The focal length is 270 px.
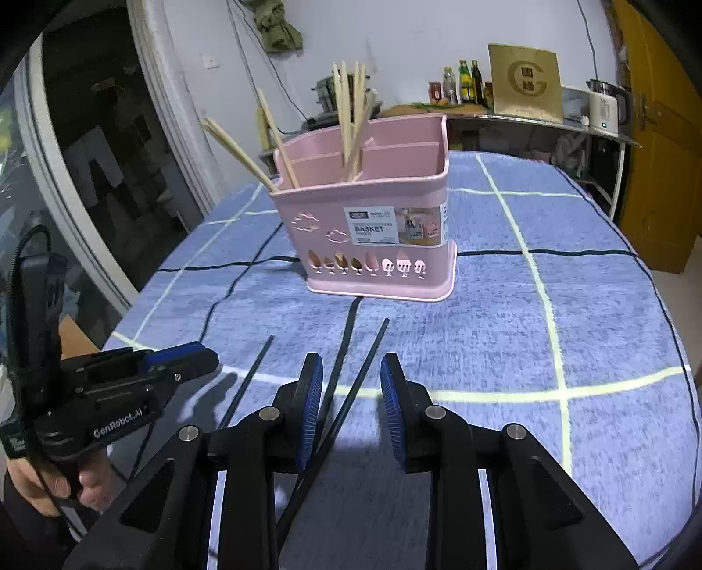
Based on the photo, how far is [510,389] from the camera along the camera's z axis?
14.8 cm

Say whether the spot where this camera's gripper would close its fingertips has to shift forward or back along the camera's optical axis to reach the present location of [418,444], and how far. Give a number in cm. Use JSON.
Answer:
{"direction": "back", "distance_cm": 6.1}

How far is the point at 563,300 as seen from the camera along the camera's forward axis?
0.586ft

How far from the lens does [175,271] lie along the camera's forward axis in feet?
1.32

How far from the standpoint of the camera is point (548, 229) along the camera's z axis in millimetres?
249

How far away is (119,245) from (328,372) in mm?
3637

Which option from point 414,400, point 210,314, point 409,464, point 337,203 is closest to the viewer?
point 409,464

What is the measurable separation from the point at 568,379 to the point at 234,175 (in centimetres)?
134.0

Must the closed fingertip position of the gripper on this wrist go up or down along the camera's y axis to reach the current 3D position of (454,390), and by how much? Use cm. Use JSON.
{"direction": "down", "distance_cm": 2.7}

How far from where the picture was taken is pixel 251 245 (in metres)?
0.38

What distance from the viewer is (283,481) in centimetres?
14.2

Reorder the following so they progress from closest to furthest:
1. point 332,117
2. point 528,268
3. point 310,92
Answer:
point 528,268, point 332,117, point 310,92

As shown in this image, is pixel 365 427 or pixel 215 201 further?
pixel 215 201

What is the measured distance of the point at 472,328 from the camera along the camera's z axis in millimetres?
191

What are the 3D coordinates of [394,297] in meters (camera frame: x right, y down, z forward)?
(0.040, 0.003, 0.235)

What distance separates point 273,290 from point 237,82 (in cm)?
130.0

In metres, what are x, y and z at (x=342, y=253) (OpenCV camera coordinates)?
(-0.005, -0.035, 0.228)

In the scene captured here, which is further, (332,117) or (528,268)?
(332,117)

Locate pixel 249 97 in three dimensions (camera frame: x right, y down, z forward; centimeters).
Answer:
(-49.9, -98.3, 101.8)

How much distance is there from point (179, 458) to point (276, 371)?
158 millimetres

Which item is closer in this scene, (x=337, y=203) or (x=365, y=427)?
(x=365, y=427)

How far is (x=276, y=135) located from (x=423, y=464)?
0.830ft

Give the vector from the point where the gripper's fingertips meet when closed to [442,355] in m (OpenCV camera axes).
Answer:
(0.066, 0.008, 0.054)

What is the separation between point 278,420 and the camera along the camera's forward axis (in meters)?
0.07

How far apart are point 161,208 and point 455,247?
3583 millimetres

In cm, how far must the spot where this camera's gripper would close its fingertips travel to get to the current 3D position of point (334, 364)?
7.6

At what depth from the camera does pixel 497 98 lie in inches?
28.41
